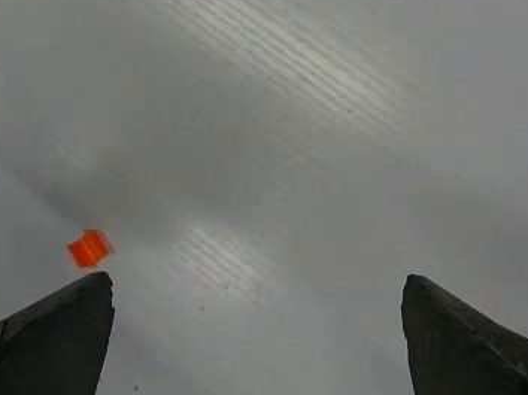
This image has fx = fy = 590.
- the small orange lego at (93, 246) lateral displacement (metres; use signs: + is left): +0.097
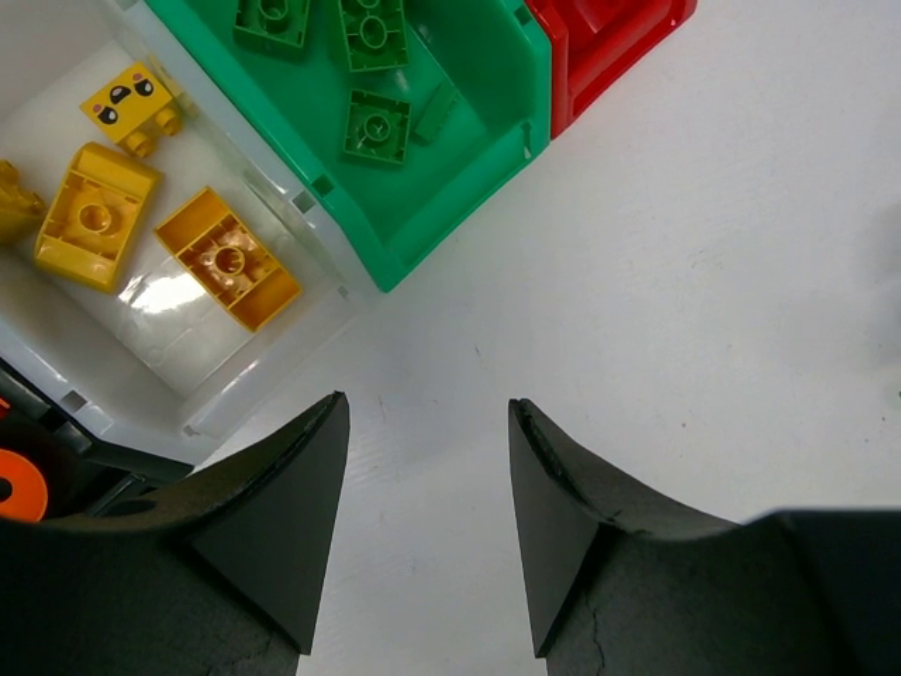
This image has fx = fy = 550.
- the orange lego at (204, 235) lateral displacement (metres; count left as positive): +0.100
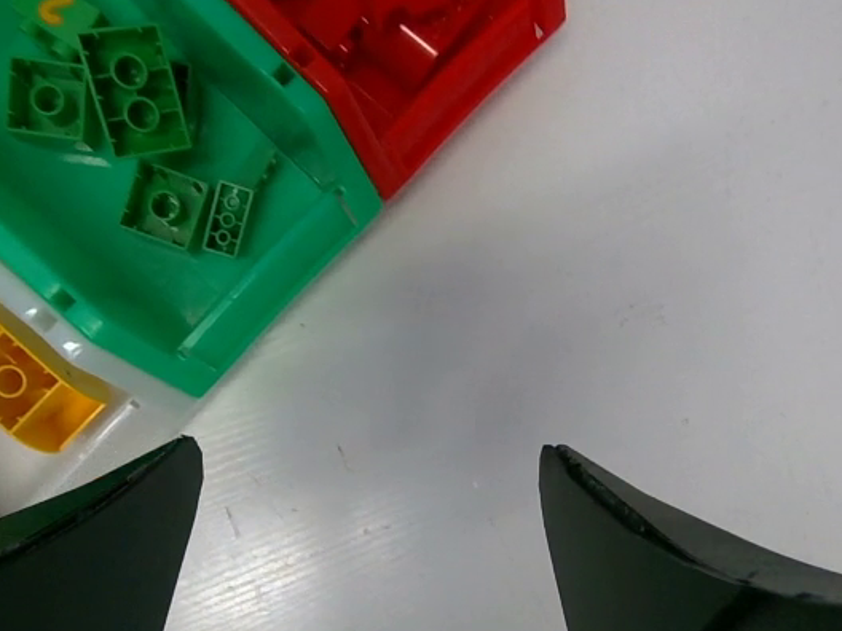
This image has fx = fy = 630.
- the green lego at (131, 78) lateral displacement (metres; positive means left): +0.100
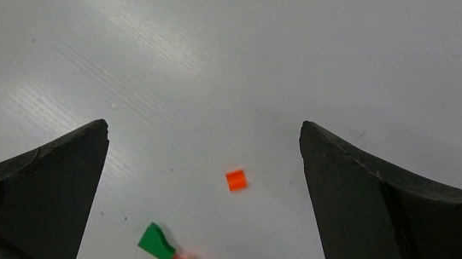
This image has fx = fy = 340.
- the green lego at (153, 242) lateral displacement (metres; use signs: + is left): +0.048
